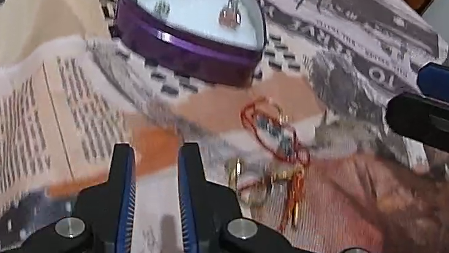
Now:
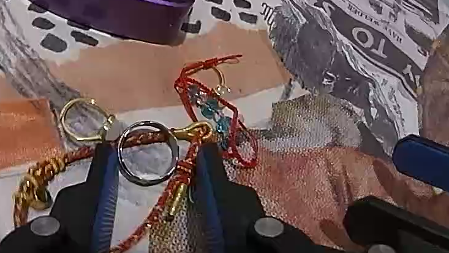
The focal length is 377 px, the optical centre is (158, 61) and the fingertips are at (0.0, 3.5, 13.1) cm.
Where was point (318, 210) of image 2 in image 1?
[349, 194]
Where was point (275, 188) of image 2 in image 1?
[320, 181]
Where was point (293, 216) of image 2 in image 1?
[332, 199]
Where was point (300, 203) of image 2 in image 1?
[337, 190]
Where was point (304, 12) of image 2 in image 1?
[332, 60]
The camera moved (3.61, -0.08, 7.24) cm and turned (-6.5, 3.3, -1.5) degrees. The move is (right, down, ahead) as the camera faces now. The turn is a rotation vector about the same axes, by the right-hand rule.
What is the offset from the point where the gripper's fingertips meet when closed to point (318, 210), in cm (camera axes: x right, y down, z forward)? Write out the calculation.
In image 1: (349, 194)
Lens distortion: too large to triangulate
Depth ≈ 12.8 cm
Right of the camera ≈ 6.1 cm
Down from the camera ≈ 5.7 cm
Offset = (right, down, depth) - fingertips = (6.1, 5.7, 12.8) - (0.0, 3.5, 13.1) = (6.1, 2.2, -0.3) cm
Would closing now pinch that exact spot? no
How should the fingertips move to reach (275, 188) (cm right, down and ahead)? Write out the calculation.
In image 1: (320, 181)
Lens distortion: too large to triangulate
Depth ≈ 12.8 cm
Right of the camera ≈ 4.3 cm
Down from the camera ≈ 4.6 cm
Offset = (right, down, depth) - fingertips = (4.3, 4.6, 12.8) - (0.0, 3.5, 13.1) = (4.3, 1.1, -0.3) cm
Would closing now pinch that exact spot? maybe
